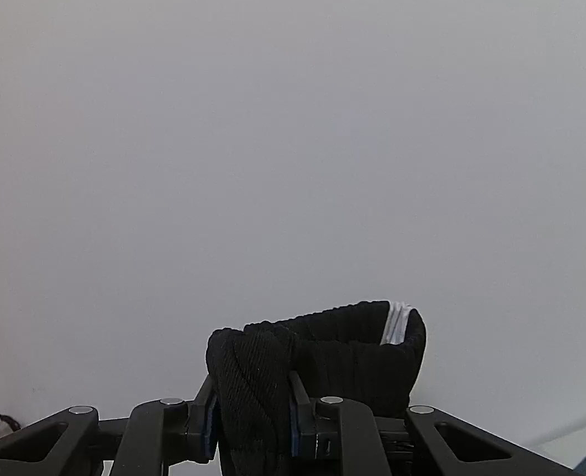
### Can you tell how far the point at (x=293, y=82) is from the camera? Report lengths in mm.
394 mm

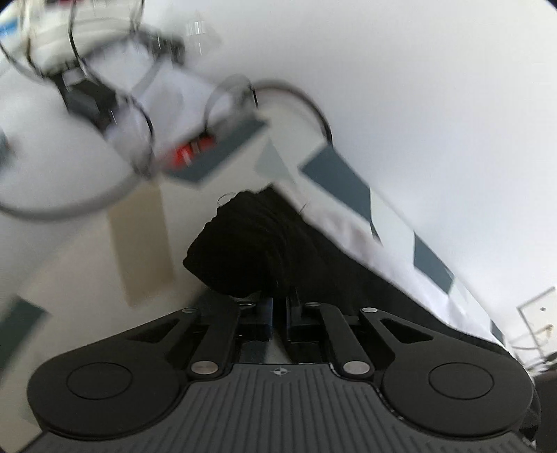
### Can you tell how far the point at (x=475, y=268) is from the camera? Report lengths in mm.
325 mm

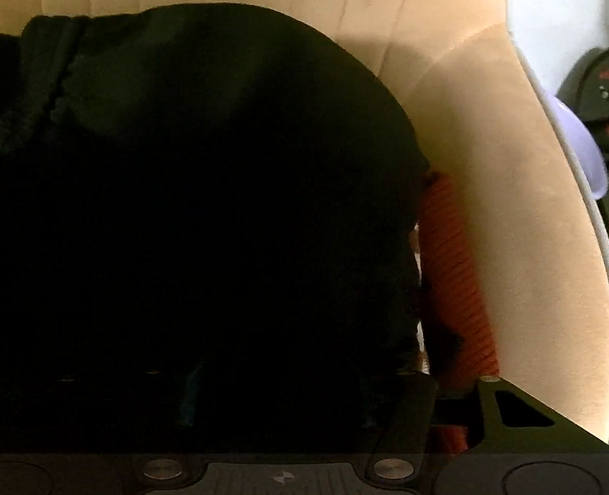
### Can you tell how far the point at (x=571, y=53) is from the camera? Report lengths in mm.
1121 mm

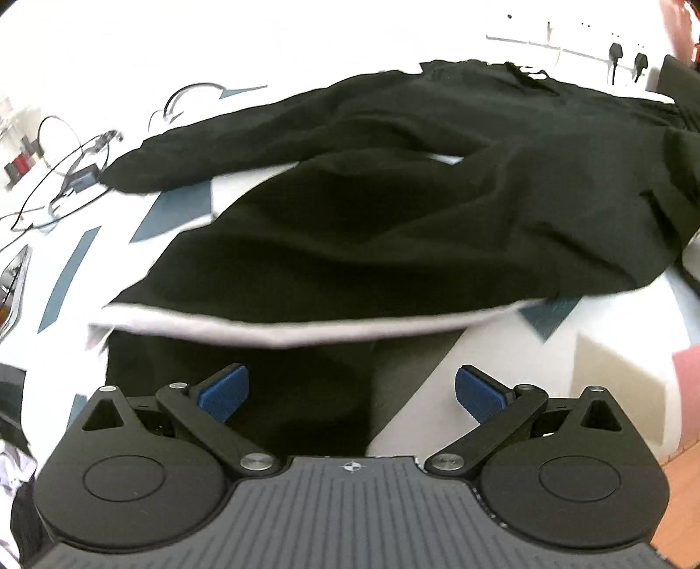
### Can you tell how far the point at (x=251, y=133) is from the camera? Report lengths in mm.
329 mm

